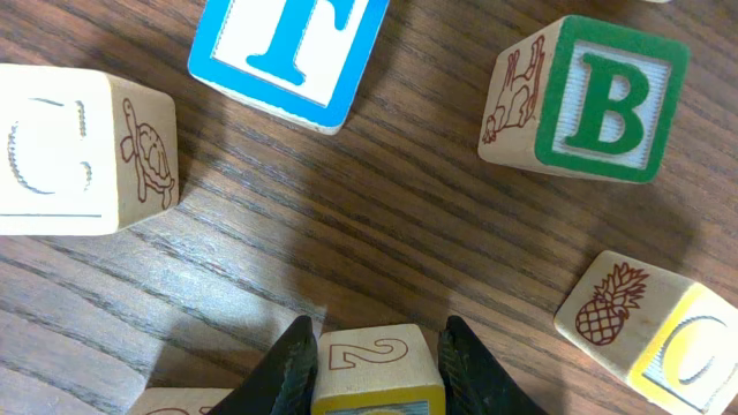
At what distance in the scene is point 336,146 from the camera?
0.10 meters

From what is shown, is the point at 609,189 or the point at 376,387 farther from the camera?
the point at 609,189

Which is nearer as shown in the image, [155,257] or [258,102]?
[258,102]

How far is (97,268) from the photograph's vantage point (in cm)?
9.9

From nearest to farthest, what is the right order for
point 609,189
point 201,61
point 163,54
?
point 201,61, point 163,54, point 609,189

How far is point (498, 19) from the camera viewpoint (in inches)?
4.00

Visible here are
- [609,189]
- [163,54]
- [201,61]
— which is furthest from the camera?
[609,189]

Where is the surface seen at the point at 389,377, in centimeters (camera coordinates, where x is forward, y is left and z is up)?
(7.9, -0.4, -3.6)

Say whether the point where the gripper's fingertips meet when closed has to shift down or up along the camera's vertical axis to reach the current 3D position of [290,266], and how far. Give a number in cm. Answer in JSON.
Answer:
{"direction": "up", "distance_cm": 1.7}

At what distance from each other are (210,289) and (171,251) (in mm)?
15

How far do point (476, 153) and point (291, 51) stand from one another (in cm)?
6.0

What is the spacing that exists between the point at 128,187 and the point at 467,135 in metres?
0.08

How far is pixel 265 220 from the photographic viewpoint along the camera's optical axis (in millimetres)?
102

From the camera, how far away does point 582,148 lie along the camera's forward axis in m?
0.08

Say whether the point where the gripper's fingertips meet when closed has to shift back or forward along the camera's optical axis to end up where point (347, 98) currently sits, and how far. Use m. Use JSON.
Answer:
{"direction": "back", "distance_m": 0.025}

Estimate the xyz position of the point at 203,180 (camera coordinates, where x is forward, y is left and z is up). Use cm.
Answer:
(9.9, 4.5, 0.7)

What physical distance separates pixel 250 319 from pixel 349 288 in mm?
29

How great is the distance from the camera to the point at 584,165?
0.08 m

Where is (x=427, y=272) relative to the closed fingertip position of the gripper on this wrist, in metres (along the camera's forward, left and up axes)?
(0.015, -0.017, 0.015)

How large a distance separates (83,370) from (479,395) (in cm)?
10.6

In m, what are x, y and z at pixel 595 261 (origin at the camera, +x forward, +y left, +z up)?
(0.115, -0.069, -0.016)

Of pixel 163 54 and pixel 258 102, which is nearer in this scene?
pixel 258 102

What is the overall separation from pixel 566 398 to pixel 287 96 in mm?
127

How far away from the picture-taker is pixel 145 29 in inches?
3.61

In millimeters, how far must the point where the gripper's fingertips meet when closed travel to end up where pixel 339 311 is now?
16

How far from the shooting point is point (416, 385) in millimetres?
76

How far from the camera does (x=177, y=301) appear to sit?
0.10 m
